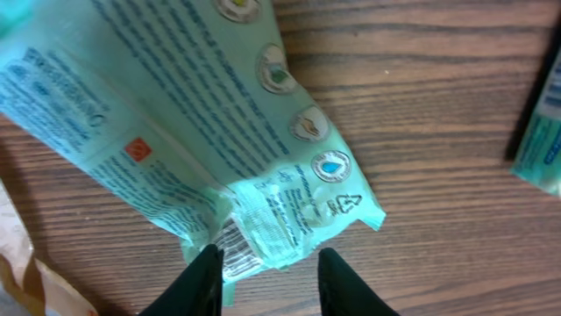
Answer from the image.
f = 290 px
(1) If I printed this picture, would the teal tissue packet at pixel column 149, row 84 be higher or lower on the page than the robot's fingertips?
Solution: higher
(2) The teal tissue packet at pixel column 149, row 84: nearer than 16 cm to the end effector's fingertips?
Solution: yep
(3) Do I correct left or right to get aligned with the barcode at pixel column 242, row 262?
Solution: left
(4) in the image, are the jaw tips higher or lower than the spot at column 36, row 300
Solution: higher
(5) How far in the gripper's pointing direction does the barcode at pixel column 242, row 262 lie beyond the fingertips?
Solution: 14 mm
